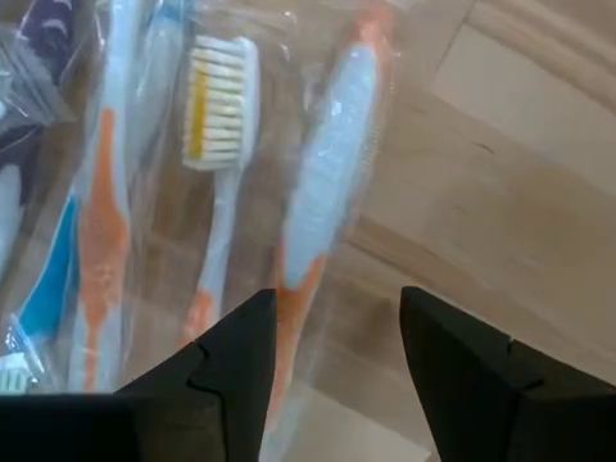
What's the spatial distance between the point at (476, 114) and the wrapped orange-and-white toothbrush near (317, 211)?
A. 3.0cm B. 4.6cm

B.

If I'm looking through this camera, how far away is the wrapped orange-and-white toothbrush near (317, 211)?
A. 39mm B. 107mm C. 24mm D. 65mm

B.

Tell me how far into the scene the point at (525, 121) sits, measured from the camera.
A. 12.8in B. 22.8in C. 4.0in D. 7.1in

C.

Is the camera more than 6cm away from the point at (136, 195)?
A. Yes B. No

A.

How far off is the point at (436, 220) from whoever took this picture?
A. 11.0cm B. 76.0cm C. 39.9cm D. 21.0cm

A.

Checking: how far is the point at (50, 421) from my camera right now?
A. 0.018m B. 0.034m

B.

